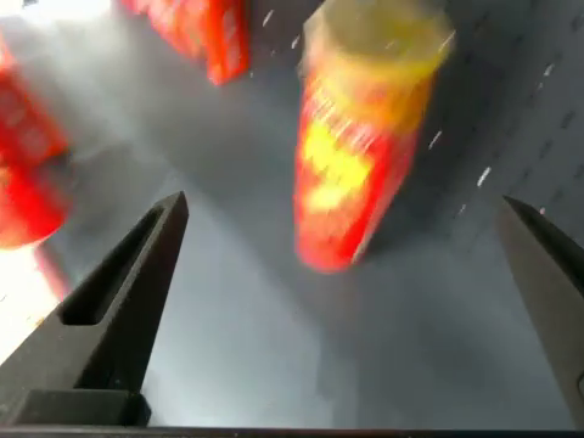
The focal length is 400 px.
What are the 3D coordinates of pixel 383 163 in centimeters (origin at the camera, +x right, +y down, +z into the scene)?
(5.9, -3.5, 25.0)

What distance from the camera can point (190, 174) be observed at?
42.5 cm

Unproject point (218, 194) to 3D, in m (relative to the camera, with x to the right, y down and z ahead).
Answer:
(-0.074, -0.026, 0.412)

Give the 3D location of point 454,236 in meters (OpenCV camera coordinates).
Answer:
(0.158, 0.017, 0.377)

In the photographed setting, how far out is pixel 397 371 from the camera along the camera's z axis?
1.044 ft

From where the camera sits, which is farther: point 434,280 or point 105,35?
point 105,35

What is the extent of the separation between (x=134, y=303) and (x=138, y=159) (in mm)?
378

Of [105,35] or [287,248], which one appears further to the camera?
[105,35]

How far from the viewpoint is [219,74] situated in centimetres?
49.3

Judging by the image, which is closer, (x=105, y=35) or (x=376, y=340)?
(x=376, y=340)

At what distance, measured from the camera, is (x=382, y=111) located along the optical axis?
21.3 cm

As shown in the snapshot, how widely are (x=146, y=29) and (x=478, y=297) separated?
54.9 cm

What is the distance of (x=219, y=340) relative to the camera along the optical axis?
1.088 ft

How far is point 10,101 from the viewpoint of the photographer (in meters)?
0.365

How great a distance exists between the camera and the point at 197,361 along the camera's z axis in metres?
0.322

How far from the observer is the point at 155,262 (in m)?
0.098

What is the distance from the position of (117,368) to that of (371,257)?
31.4 centimetres

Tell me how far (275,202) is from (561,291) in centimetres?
33.3

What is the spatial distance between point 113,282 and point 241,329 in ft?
0.847

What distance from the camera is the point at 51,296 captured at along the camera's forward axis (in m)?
0.344

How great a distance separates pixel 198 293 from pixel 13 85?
9.67 inches
